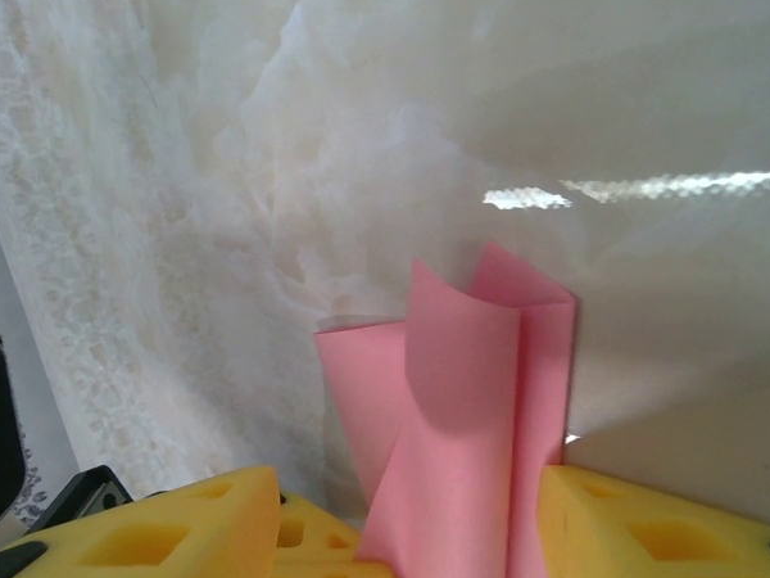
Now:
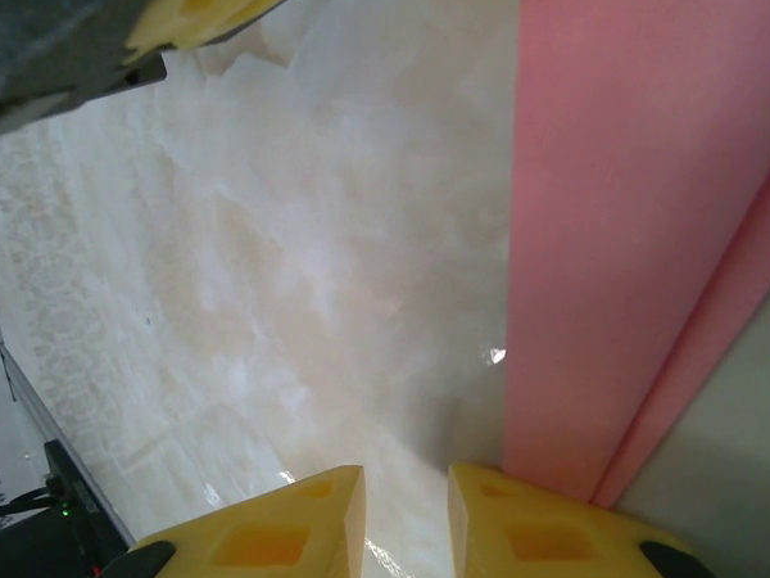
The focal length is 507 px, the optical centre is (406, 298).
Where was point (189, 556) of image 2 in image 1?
on the gripper
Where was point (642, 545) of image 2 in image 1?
on the gripper
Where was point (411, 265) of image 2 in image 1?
out of view
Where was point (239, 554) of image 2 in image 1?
on the gripper
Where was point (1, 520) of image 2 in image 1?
out of view
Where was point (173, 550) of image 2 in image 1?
on the gripper
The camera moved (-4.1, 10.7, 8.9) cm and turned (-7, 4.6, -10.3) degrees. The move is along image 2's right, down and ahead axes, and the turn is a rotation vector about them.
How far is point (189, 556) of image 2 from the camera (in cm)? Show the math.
Match in image 1: it moves with the camera, so can't triangulate
Estimated depth ≈ 6.0 cm
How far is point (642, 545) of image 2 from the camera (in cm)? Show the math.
Match in image 1: it moves with the camera, so can't triangulate
Estimated depth ≈ 6.2 cm
